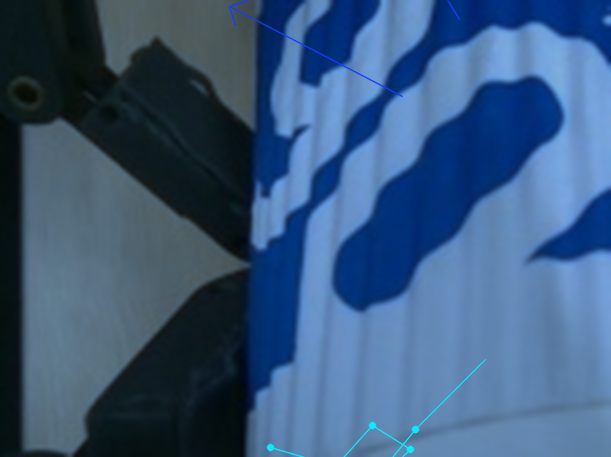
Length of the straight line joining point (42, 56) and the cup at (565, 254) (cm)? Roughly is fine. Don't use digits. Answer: nine centimetres
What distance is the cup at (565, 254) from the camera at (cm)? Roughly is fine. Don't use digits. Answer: five centimetres
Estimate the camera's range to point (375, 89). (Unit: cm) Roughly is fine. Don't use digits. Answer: seven centimetres
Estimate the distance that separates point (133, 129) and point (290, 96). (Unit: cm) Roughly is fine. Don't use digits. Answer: six centimetres
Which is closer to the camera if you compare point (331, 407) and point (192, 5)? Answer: point (331, 407)
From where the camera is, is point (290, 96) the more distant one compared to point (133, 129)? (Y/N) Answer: N
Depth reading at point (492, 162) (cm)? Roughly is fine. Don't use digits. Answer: six centimetres
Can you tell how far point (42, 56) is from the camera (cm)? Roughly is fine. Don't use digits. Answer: twelve centimetres
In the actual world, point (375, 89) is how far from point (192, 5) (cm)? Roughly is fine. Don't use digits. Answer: seventeen centimetres
